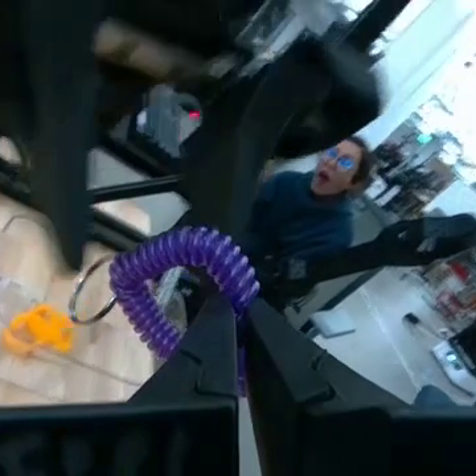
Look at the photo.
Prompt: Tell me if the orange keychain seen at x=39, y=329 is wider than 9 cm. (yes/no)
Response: no

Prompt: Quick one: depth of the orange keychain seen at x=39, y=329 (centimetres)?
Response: 53.1 cm

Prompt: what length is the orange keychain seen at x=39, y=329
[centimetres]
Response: 9.0 cm

